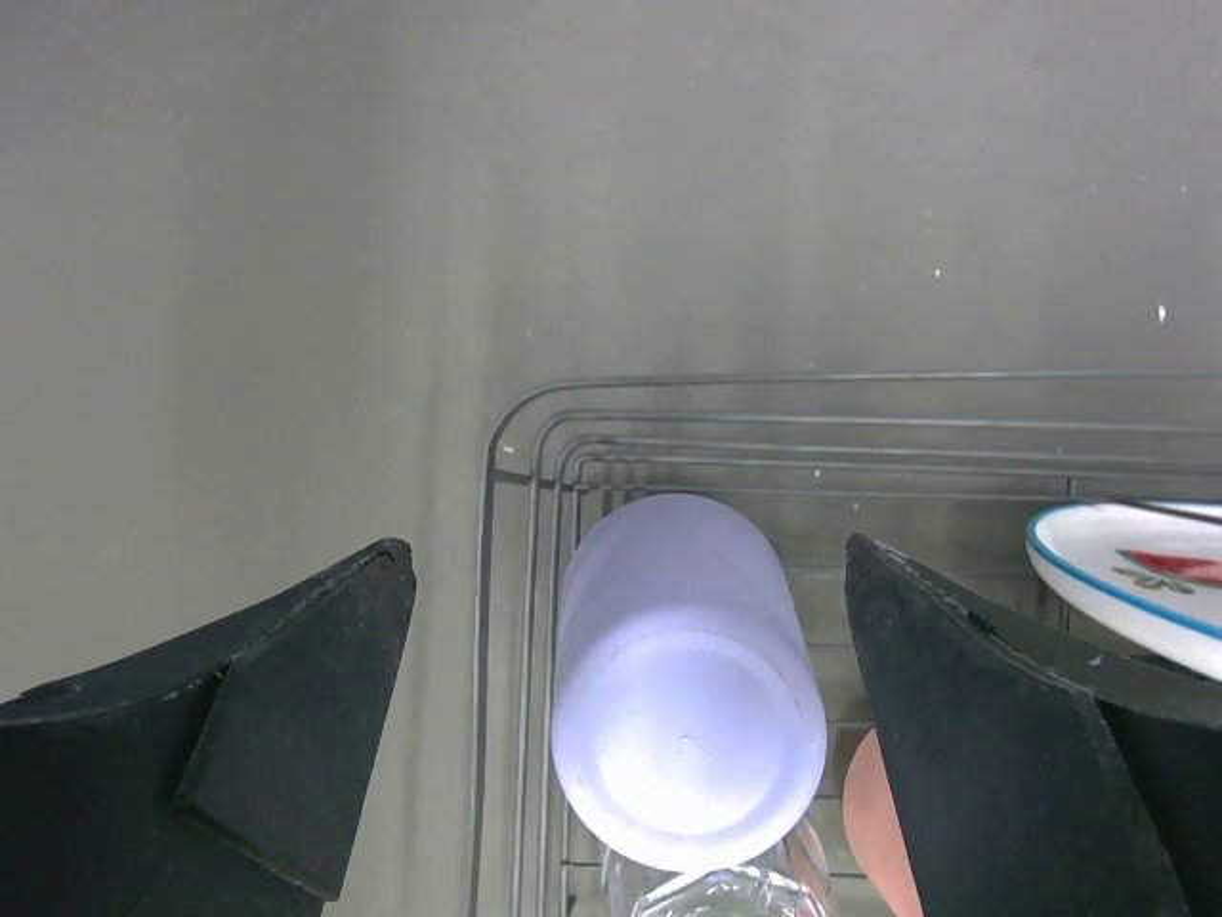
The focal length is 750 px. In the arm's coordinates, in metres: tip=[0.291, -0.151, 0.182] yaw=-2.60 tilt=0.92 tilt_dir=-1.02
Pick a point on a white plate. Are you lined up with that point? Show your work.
White plate: at (1138, 572)
Where the gripper would land if it went straight down: (630, 540)
Offset right in the picture ≈ 0.165 m
Offset up in the picture ≈ -0.014 m
Picture right, in the arm's axes = (cos(yaw), sin(yaw)) = (cos(-2.60), sin(-2.60)) = (-0.857, -0.516)
Picture up, in the arm's axes = (-sin(yaw), cos(yaw)) = (0.516, -0.857)
Move = offset right * picture right + offset up * picture up = 0.165 * (-0.857, -0.516) + (-0.014) * (0.516, -0.857) = (-0.149, -0.073) m
Target = tip + move = (0.291, -0.151) + (-0.149, -0.073) = (0.142, -0.224) m
Distance to move = sqrt((-0.149)^2 + (-0.073)^2) = 0.166 m
Lined up (within 0.02 m)? 0.166 >= 0.02, so no
